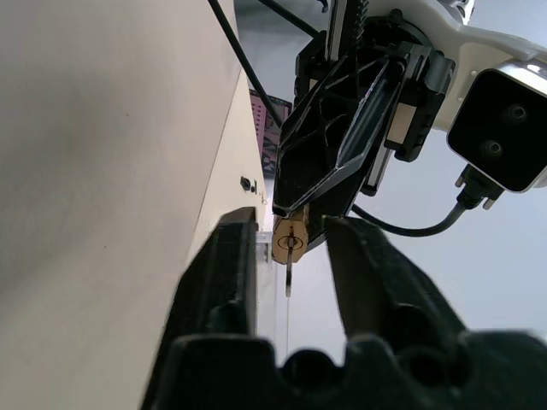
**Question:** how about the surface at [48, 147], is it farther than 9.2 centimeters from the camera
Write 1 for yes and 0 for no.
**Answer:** 1

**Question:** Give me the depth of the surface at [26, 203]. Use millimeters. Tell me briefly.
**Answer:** Along the camera's viewing axis, the surface at [26, 203] is 144 millimeters out.

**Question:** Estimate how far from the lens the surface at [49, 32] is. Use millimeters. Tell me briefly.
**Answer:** Looking through the camera, the surface at [49, 32] is about 151 millimeters away.

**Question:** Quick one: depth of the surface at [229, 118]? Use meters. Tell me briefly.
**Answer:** The distance from the camera to the surface at [229, 118] is 0.499 meters.

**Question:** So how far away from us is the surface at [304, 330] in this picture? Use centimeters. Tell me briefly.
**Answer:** Measured from the camera, the surface at [304, 330] is 67.1 centimeters away.

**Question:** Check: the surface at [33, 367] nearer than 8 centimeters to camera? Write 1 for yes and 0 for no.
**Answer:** 0

